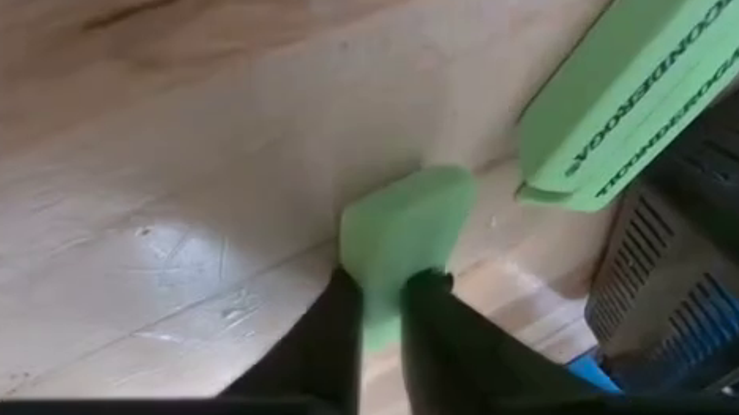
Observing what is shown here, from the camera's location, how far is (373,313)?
10.6 centimetres

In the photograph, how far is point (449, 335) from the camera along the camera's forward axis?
0.075 metres

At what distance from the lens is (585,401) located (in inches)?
1.61

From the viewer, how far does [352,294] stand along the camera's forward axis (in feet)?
0.299

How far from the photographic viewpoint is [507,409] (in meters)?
0.054

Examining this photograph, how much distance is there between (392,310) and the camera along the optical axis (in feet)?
0.364

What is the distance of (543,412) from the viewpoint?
1.85 inches

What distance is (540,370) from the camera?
0.215ft
